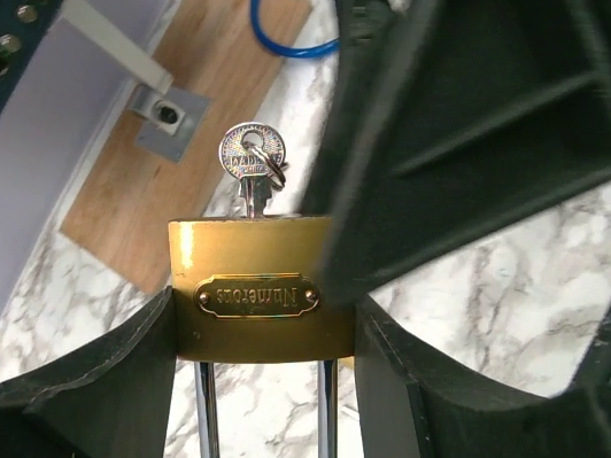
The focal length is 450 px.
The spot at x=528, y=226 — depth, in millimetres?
In this image, the depth of the spot at x=528, y=226 is roughly 441 millimetres.
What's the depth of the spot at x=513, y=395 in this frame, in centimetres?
From the viewpoint of this photo, the spot at x=513, y=395 is 6.9 centimetres away.
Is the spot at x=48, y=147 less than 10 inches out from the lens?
No
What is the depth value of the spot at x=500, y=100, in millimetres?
The distance between the lens and the spot at x=500, y=100 is 117 millimetres.
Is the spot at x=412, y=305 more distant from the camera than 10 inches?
Yes
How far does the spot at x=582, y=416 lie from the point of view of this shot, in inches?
Measured from the camera, the spot at x=582, y=416 is 1.4 inches away.
